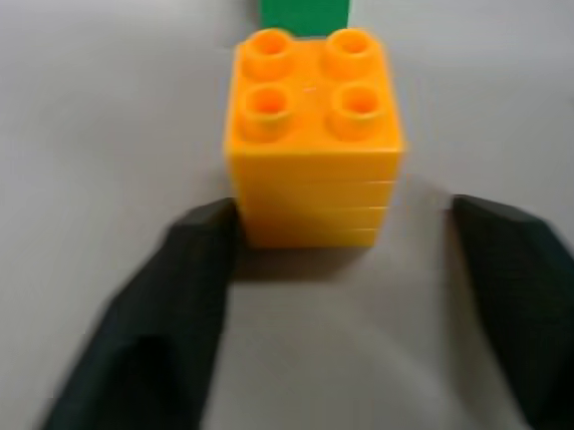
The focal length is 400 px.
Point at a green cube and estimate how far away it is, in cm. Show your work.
Location: (306, 11)
Endpoints: (260, 11), (347, 10)
Size in pixels = √((347 - 260)² + (11 - 10)²) = 87 px
Real size ≈ 3.1 cm
Distance from the camera = focal length × real size / size in pixels = 400 × 3.1 / 87 = 14.3 cm
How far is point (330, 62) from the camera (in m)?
0.083
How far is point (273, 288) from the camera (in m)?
0.092
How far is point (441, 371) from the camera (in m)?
0.082
